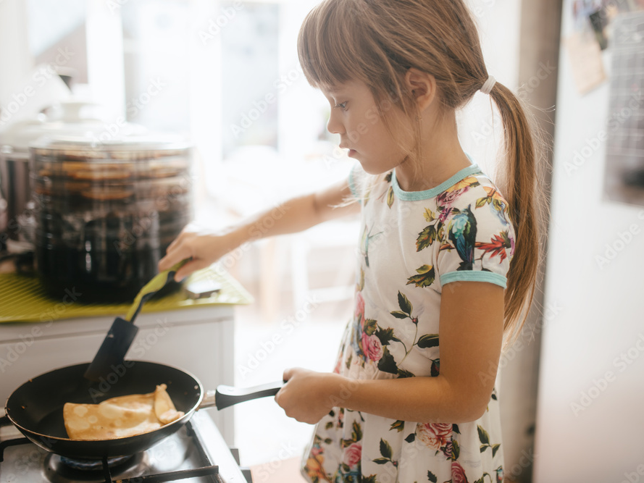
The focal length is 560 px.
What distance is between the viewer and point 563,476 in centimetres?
130

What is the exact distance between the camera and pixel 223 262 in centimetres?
307

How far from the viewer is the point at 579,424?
48.8 inches

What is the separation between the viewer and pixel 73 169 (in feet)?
3.03

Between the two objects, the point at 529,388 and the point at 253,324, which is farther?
the point at 253,324

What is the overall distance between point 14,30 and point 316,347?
71.1 inches

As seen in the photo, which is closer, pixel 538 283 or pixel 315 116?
pixel 538 283

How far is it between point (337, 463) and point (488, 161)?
0.54m

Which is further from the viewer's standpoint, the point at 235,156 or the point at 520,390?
the point at 235,156

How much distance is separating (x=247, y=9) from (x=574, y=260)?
2.66 meters

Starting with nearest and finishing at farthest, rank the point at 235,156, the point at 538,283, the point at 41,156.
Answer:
the point at 41,156, the point at 538,283, the point at 235,156

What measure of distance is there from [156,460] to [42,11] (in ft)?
8.34

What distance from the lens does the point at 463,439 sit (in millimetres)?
757

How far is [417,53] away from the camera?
0.67m

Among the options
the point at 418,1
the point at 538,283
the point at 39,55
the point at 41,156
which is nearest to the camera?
the point at 418,1

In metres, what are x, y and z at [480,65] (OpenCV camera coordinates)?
(0.20, -0.23, 0.72)

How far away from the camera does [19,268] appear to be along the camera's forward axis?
3.63 ft

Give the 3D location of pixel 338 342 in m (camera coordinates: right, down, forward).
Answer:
(0.08, 0.50, 2.74)

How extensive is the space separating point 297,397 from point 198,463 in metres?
0.17

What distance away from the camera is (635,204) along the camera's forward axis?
3.53 ft

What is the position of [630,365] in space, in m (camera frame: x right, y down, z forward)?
(0.60, 0.24, 1.10)

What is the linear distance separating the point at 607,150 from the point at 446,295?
26.7 inches

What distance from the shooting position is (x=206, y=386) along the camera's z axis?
101cm
